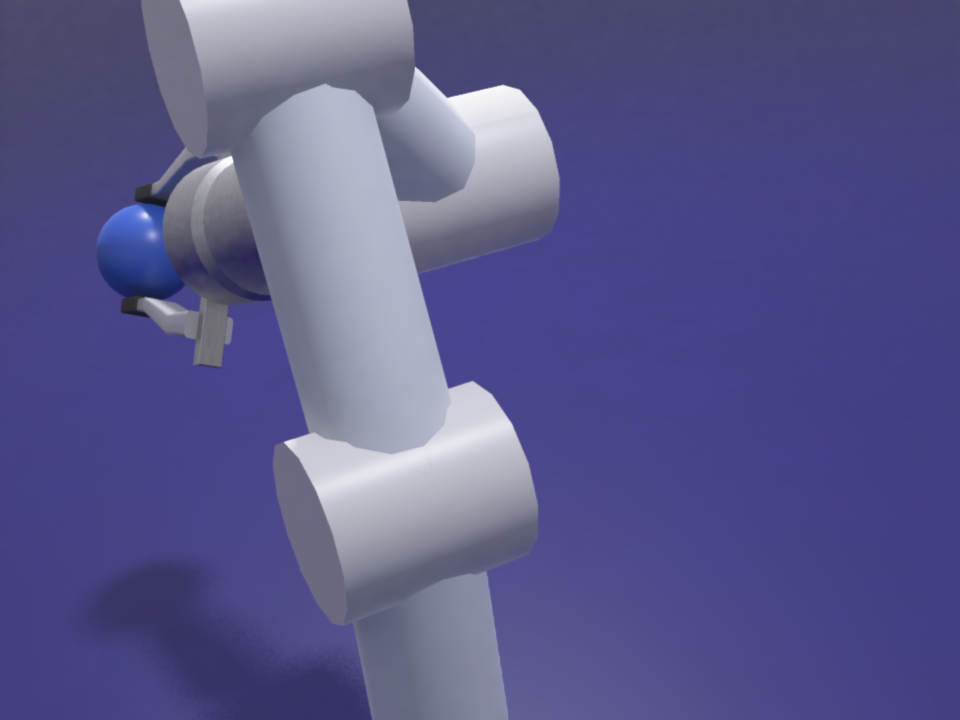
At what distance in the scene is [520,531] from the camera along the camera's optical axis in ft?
1.347

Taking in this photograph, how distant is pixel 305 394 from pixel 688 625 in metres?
0.274

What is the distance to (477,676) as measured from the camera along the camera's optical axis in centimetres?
42.8

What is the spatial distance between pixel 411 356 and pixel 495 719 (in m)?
0.128

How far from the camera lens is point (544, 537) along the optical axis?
69.6 cm

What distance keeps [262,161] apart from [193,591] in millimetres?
363

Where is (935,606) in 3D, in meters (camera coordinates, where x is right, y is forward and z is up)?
(0.203, 0.596, -0.110)

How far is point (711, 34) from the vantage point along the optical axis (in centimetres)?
195.5

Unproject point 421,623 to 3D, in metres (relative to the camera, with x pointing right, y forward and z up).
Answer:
(-0.018, 0.412, -0.081)

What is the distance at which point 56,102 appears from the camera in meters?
2.162

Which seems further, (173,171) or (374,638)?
(173,171)

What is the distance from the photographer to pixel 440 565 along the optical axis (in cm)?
40.1

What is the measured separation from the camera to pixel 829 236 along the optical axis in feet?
3.514

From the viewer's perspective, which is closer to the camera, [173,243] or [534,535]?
[534,535]

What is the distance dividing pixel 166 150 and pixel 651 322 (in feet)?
3.119

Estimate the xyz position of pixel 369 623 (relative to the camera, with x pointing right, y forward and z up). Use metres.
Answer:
(-0.035, 0.419, -0.083)

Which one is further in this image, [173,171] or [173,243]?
[173,171]

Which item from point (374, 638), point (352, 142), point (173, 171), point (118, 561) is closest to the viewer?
point (352, 142)

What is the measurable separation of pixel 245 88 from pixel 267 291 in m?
0.221

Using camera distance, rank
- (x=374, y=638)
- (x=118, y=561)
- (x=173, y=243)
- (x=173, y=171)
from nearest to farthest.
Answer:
1. (x=374, y=638)
2. (x=173, y=243)
3. (x=173, y=171)
4. (x=118, y=561)

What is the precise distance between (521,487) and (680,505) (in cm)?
32.0

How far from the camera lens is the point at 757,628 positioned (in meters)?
0.599

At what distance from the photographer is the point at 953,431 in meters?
0.744
